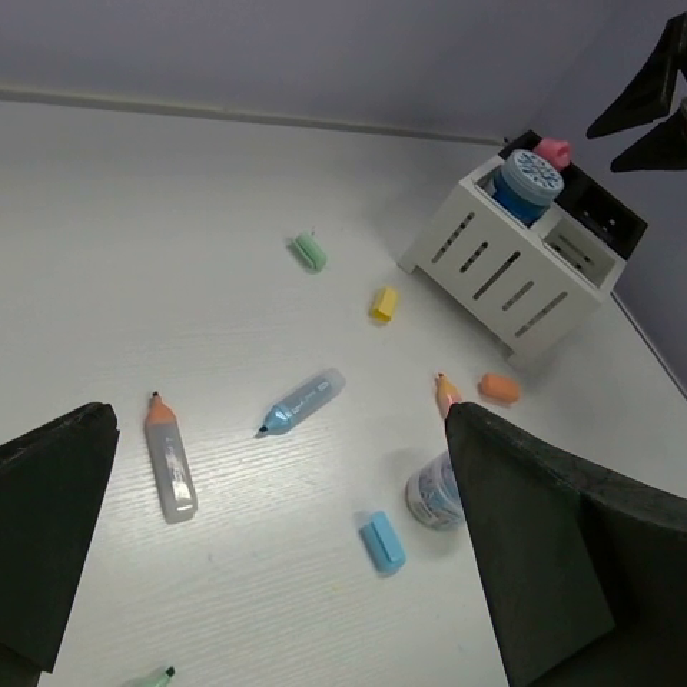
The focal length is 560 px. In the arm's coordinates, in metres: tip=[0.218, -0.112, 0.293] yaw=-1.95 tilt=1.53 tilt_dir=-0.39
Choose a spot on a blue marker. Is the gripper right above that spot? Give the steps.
Blue marker: at (324, 387)
Where the gripper would land: (143, 618)
Offset right in the image ≈ 0.127 m
Offset up in the image ≈ 0.200 m
Image right, in the arm's axes = (cos(yaw), sin(yaw)) = (cos(-1.95), sin(-1.95)) = (-0.370, -0.929)
Image up, in the arm's axes = (-sin(yaw), cos(yaw)) = (0.929, -0.370)
Move = offset right * image right + offset up * image up = 0.127 * (-0.370, -0.929) + 0.200 * (0.929, -0.370) = (0.139, -0.192) m
Goal = tip + move = (0.218, -0.112) + (0.139, -0.192) = (0.357, -0.304) m
Distance to move = sqrt(0.139^2 + (-0.192)^2) = 0.237 m
Lined up (within 0.02 m)? 0.237 >= 0.02, so no
